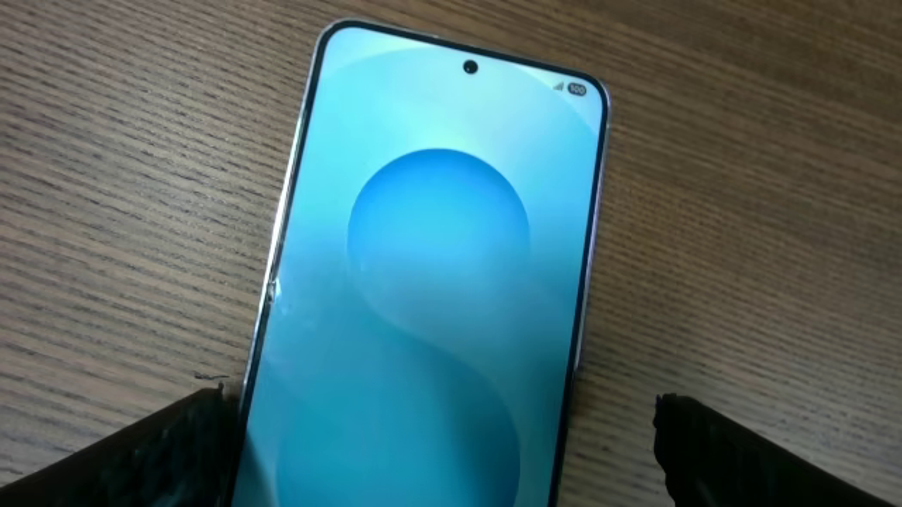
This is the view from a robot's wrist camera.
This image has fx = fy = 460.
I want to know the distance between the gripper fingertips and the phone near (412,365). Reply in plain English.
The gap between the jaw tips and the phone is about 1.4cm.
